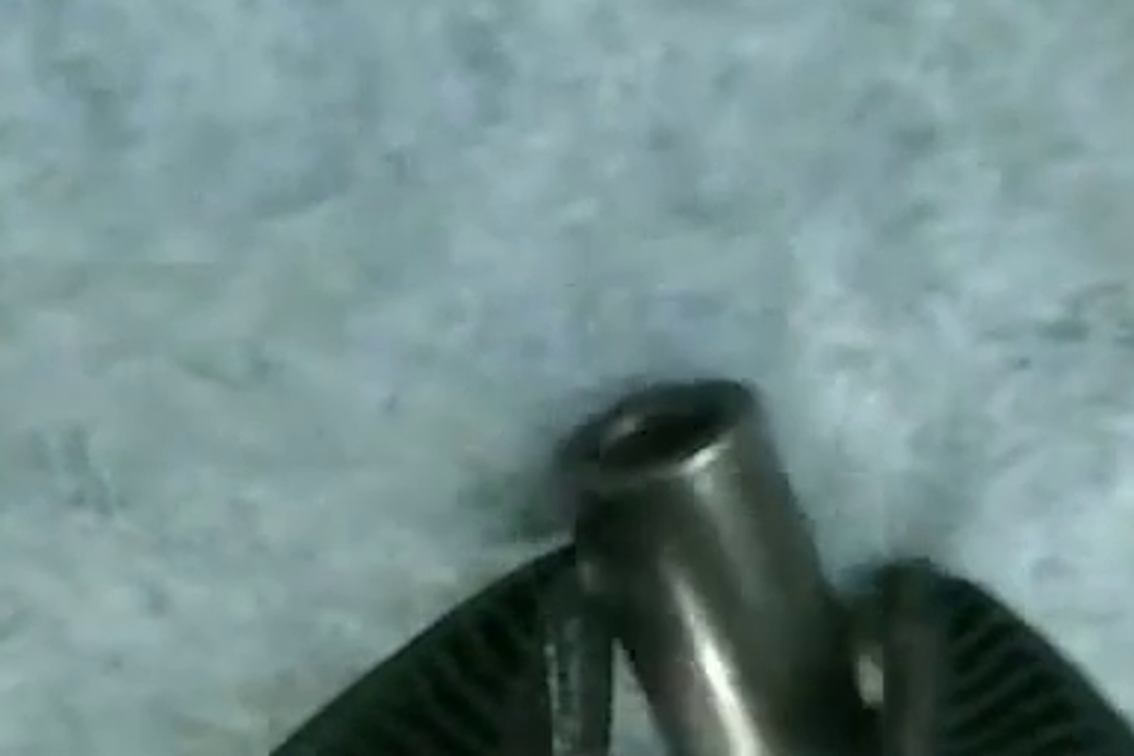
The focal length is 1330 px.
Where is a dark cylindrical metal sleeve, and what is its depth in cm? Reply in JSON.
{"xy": [704, 568], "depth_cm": 10.1}
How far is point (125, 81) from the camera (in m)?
0.10
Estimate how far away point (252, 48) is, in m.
0.10
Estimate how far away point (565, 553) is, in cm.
11.1
